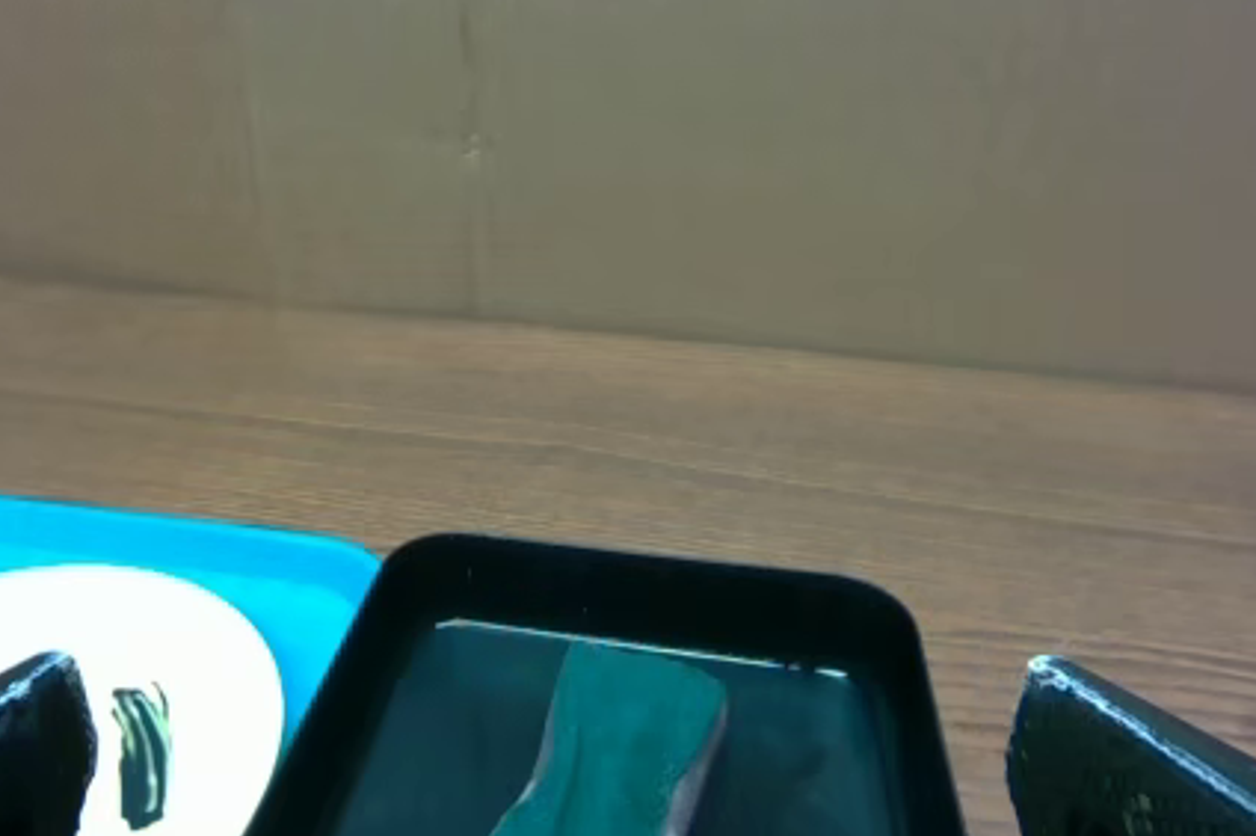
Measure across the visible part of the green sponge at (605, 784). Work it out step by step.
Real size: about 4.6 cm
Endpoints: (536, 764), (692, 811)
Apparent size = sqrt((692 - 536)^2 + (811 - 764)^2) = 163 px
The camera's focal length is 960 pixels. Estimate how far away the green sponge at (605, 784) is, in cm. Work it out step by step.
Depth = focal length * real size / apparent size = 960 * 4.6 / 163 = 27.1 cm
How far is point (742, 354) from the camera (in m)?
0.614
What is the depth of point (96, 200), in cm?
67.6
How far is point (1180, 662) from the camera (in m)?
0.364
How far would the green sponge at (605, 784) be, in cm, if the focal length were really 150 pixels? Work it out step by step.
Depth = focal length * real size / apparent size = 150 * 4.6 / 163 = 4.2 cm
